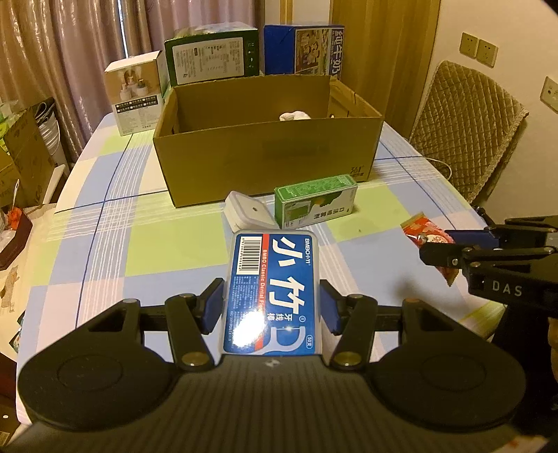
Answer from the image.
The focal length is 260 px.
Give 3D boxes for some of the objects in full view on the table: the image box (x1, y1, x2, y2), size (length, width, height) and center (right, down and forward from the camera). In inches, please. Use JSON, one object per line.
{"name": "green medicine box", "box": [274, 175, 357, 229], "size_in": [4.6, 1.3, 2.2], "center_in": [2.0, -1.2, 14.3]}

